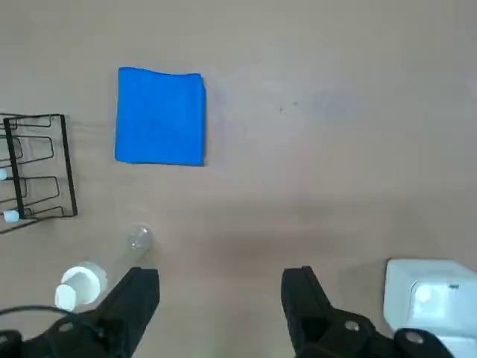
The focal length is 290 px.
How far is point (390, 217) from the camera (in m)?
0.61
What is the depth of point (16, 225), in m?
0.66
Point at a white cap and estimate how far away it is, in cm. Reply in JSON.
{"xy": [83, 283], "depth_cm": 42.7}
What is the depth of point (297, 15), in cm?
57.1
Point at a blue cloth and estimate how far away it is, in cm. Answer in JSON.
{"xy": [161, 106], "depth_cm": 57.8}
